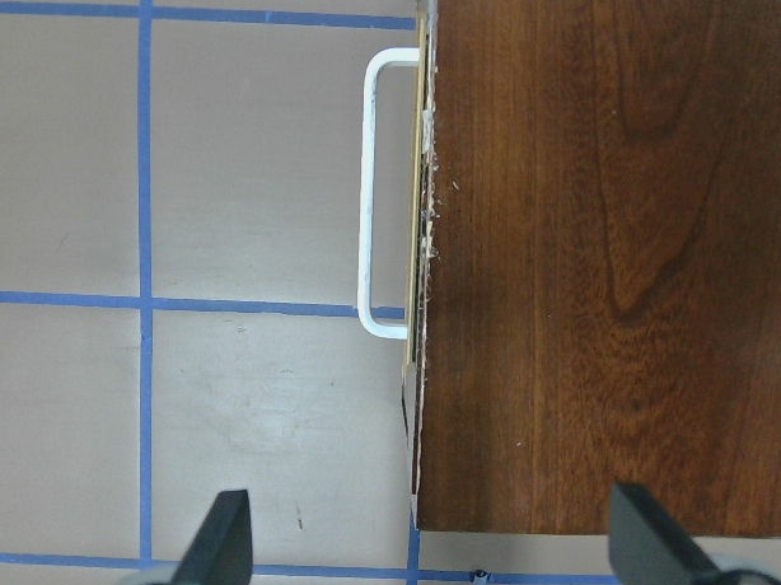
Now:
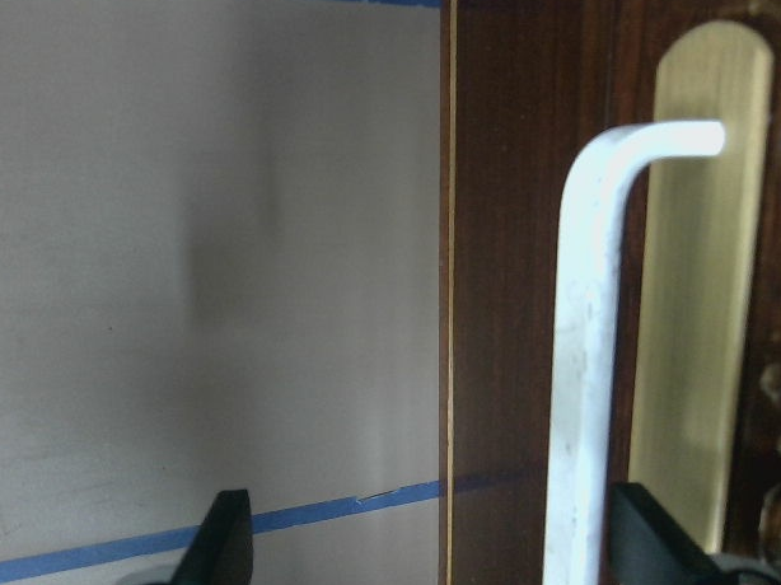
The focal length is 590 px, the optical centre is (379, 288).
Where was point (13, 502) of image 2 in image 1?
[179, 269]
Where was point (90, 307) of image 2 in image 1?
[226, 175]
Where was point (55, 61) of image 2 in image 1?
[224, 58]
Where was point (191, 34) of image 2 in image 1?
[284, 46]
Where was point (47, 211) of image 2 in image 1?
[212, 127]
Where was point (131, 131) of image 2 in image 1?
[253, 91]
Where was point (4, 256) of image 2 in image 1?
[192, 146]
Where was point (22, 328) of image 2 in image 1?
[195, 182]
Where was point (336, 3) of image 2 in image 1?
[357, 29]
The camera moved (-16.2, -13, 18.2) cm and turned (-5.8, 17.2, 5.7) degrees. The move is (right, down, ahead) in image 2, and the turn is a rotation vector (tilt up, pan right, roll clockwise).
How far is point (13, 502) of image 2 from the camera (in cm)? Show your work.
Match in image 1: (179, 269)
Lens distortion: small
Corrected for the turn = (179, 269) rotated by (5.8, -17.2, -5.7) degrees = (-55, 234)
Shift in y = 234 - 502 = -268 px
Pixels from centre = 234 - 288 = -54 px
Depth = (focal length · move down - pixels from centre · move ahead) / shift = (590 · (-13) - (-54) · 18.2) / (-268) = (-7670 - (-982.8)) / (-268) = -6687.2 / (-268) = 25.0 cm
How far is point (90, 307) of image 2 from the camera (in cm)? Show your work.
Match in image 1: (226, 175)
Lens distortion: small
Corrected for the turn = (226, 175) rotated by (5.8, -17.2, -5.7) degrees = (-10, 119)
Shift in y = 119 - 307 = -188 px
Pixels from centre = 119 - 288 = -169 px
Depth = (focal length · move down - pixels from centre · move ahead) / shift = (590 · (-13) - (-169) · 18.2) / (-188) = (-7670 - (-3075.8)) / (-188) = -4594.2 / (-188) = 24.4 cm
